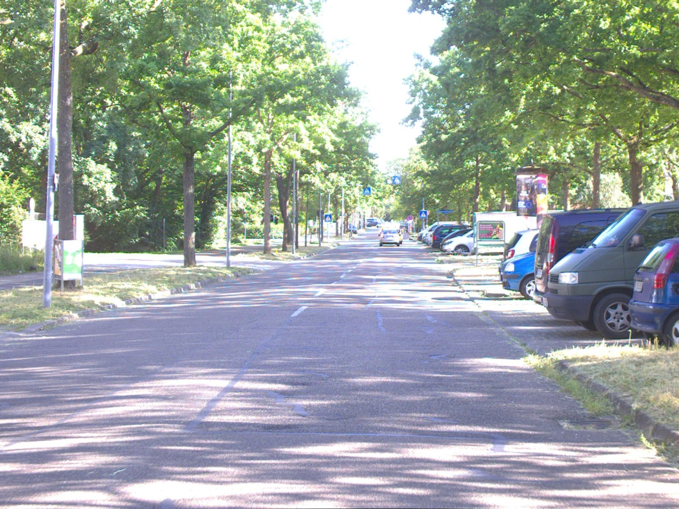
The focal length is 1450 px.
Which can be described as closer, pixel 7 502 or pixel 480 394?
pixel 7 502

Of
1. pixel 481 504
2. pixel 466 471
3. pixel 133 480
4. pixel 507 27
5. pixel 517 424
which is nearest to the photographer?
pixel 481 504

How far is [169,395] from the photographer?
45.3 ft

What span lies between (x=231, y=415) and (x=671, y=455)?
3.77 meters

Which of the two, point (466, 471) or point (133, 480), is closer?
point (133, 480)

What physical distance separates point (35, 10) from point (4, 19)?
80 cm

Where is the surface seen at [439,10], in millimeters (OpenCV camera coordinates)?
(2800, -6809, 40735)

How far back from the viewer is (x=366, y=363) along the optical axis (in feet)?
55.9

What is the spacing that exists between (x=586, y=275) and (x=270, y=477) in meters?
11.5

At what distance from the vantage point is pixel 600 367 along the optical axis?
51.1ft

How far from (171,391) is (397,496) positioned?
6.09 metres

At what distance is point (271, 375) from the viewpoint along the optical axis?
15.5 meters

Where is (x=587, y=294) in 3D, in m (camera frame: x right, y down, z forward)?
(3.44, 0.55, 20.14)

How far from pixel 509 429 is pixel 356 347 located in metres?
7.72

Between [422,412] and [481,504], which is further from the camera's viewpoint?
[422,412]

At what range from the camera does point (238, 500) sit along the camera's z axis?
824cm

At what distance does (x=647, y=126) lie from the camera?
46758 mm

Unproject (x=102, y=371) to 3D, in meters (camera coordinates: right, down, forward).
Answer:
(-2.68, 1.32, 16.48)

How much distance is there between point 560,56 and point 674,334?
83.4ft

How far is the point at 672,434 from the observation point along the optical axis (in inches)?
424

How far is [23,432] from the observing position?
38.5ft

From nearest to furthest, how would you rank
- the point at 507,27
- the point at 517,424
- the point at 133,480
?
the point at 133,480 < the point at 517,424 < the point at 507,27

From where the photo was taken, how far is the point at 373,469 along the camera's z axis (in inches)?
370
